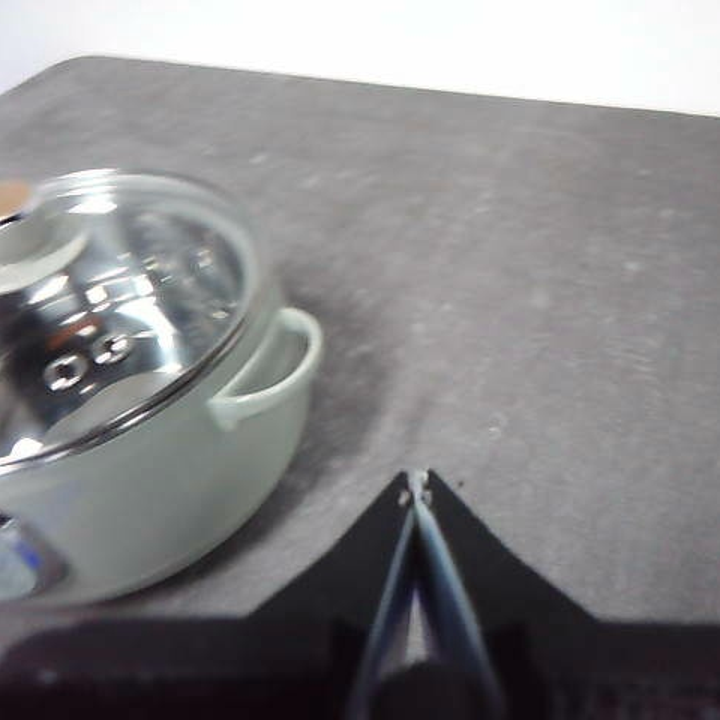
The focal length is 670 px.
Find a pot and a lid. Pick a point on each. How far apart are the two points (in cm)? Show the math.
Pot: at (123, 363), depth ≈ 48.2 cm
Lid: at (86, 291), depth ≈ 44.5 cm
Difference across the image ≈ 4.8 cm
Depth difference = 48.2 - 44.5 = 3.7 cm
Distance = sqrt(difference across the image^2 + depth difference^2) = sqrt(4.8^2 + 3.7^2) = 6.1 cm
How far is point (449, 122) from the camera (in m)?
0.756
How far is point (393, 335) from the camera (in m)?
0.522
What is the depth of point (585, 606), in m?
0.363
